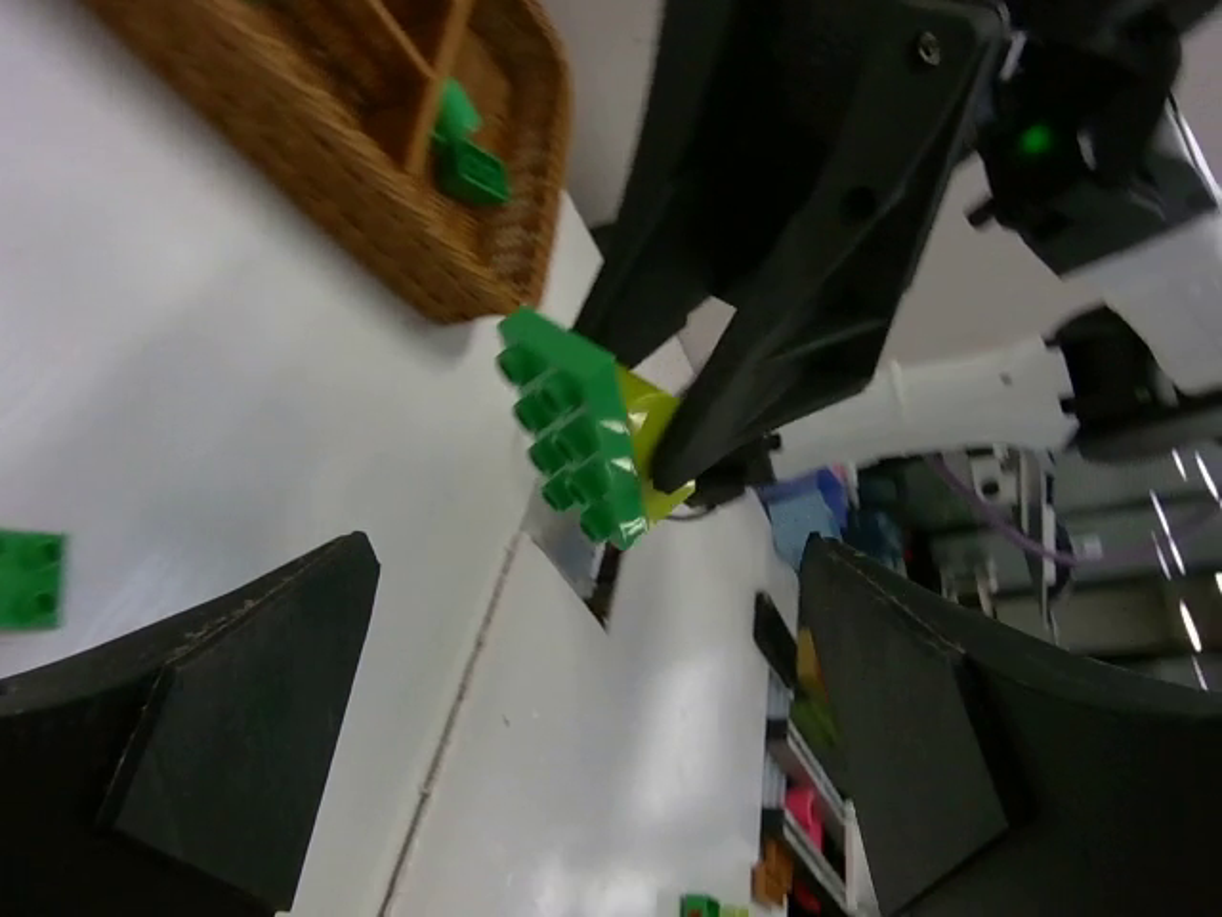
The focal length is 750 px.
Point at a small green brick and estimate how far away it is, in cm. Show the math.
Position in the image: (31, 554)
Edges: (32, 533), (32, 629)
Size in the image = 629 - 533 = 96 px
True size ~ 3.0 cm
Depth = focal length * true size / size in the image = 750 * 3.0 / 96 = 23.4 cm
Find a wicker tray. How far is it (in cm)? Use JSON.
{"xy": [340, 77], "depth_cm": 43.6}
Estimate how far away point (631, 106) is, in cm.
70.0
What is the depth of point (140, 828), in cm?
7.8
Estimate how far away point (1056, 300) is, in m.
0.772
